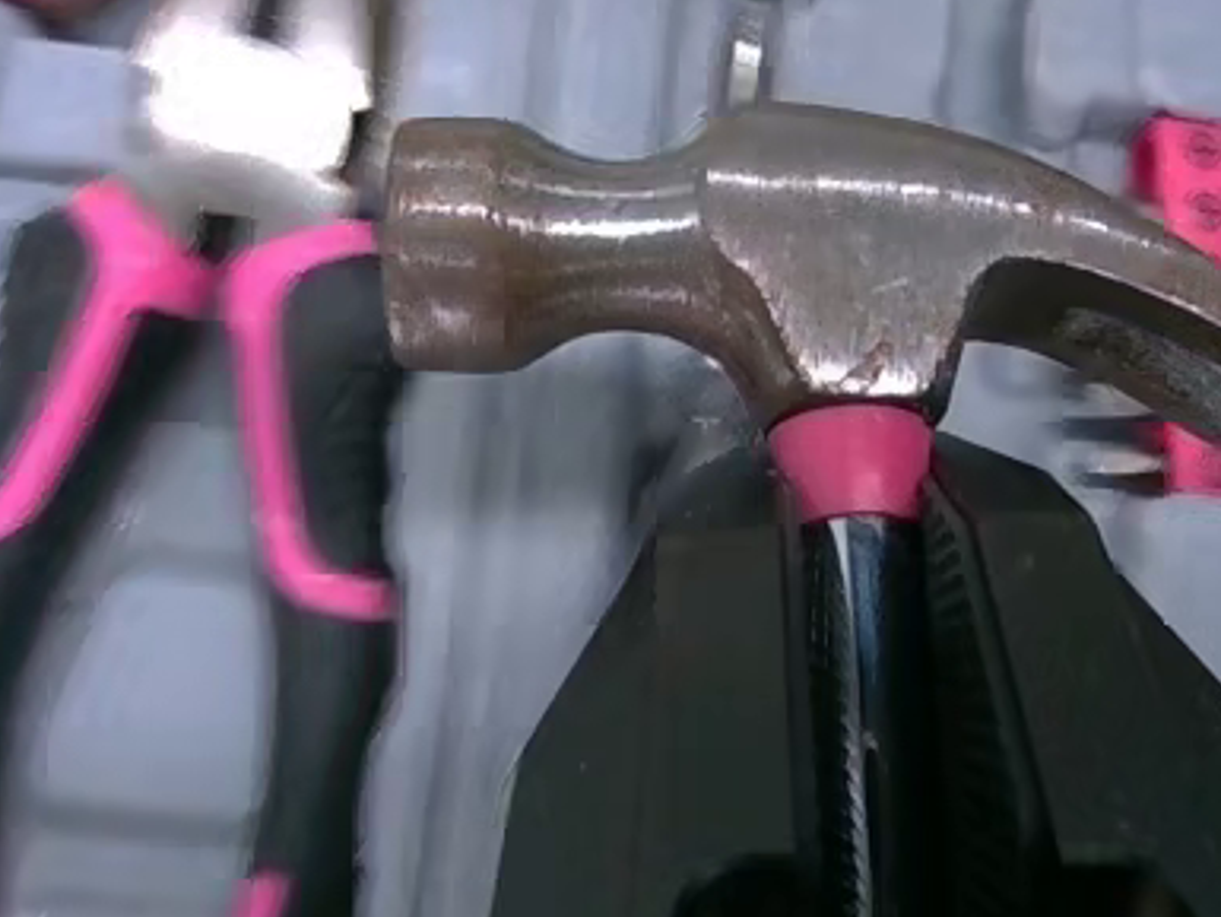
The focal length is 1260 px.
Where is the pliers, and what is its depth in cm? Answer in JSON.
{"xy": [255, 46], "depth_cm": 14.7}
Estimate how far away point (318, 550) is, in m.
0.134
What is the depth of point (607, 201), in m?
0.095
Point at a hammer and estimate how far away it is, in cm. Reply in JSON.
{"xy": [826, 245], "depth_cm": 9.3}
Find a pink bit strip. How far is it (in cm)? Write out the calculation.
Location: (147, 274)
Edges: (22, 527), (153, 218)
Size in pixels = √((153 − 22)² + (527 − 218)²) = 336 px
Physical size ≈ 3.6 cm
Depth = focal length × physical size ÷ size in pixels = 1260 × 3.6 ÷ 336 = 13.5 cm
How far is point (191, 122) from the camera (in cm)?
14.6
